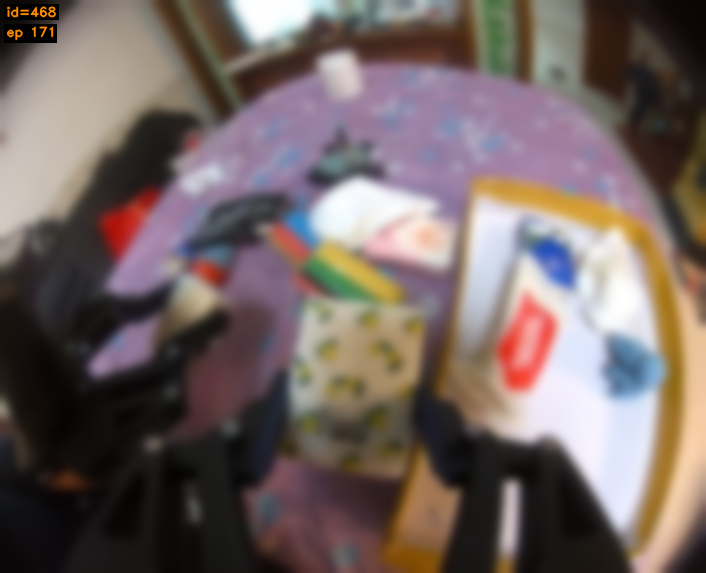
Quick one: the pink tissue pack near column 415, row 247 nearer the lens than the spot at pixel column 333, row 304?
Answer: no
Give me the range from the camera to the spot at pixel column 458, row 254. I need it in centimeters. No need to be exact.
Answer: 22
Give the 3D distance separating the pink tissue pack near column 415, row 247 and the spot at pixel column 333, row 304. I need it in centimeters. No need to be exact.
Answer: 13
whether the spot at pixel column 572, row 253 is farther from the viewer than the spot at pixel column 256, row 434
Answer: yes
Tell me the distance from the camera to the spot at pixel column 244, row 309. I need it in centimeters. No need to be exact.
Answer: 26
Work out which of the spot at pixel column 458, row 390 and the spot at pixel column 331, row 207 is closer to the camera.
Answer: spot at pixel column 458, row 390
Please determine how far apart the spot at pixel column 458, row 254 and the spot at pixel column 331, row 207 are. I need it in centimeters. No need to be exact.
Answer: 12
